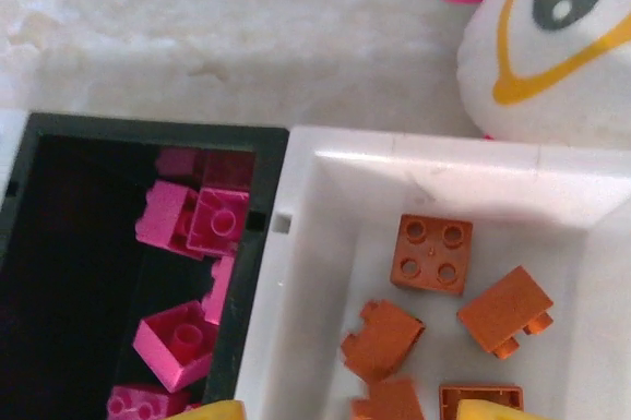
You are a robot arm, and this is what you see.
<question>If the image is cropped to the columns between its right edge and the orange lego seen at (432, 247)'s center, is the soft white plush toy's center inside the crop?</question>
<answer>yes</answer>
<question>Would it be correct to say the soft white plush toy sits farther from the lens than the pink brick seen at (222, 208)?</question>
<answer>no</answer>
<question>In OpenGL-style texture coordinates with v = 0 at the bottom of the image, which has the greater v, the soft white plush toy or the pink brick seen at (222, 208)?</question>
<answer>the soft white plush toy</answer>
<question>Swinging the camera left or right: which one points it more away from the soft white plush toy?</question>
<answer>left</answer>
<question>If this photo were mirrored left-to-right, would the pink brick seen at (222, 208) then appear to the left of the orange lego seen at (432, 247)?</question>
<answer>no</answer>
